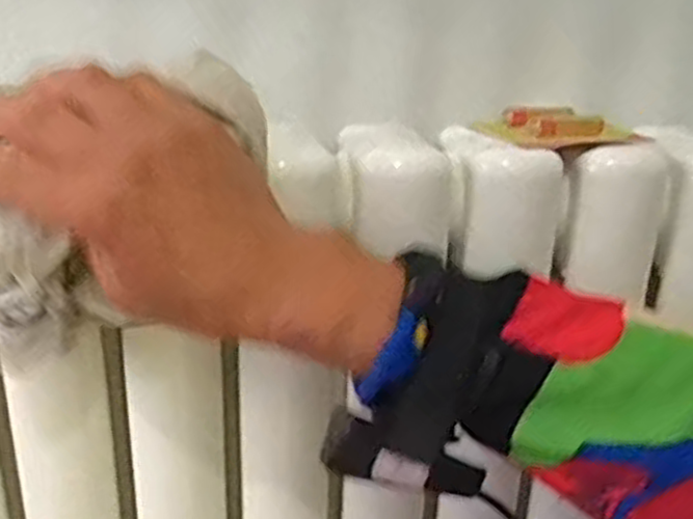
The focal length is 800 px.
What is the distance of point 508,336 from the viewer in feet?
1.054

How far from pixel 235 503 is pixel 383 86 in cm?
26.2

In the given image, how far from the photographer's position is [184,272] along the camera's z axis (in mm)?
325

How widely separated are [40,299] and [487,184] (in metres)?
0.225

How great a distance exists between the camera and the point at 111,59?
0.455 meters

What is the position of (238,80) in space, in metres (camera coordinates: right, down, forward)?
(-0.050, -0.081, 0.380)

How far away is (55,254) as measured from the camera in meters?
0.333

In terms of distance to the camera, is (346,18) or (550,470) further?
(346,18)

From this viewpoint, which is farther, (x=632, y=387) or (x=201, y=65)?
(x=201, y=65)

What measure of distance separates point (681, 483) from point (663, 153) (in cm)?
20.8

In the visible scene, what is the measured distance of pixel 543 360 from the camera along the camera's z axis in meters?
0.322

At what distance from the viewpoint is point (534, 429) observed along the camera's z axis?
31.6 centimetres

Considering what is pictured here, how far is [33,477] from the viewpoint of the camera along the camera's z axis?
424mm

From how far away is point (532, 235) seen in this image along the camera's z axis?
1.400 ft

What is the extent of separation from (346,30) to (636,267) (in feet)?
0.712

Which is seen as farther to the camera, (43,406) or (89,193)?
(43,406)

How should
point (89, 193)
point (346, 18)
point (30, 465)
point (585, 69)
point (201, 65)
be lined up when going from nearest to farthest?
1. point (89, 193)
2. point (201, 65)
3. point (30, 465)
4. point (346, 18)
5. point (585, 69)

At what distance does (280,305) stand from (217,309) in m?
0.026

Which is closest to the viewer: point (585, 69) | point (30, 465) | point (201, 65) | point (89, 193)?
point (89, 193)

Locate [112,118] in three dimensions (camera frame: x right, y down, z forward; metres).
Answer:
(-0.097, -0.057, 0.339)

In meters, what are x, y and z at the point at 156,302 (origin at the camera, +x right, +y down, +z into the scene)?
(-0.078, 0.019, 0.328)

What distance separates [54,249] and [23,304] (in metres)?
0.034

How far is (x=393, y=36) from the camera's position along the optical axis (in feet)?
1.618
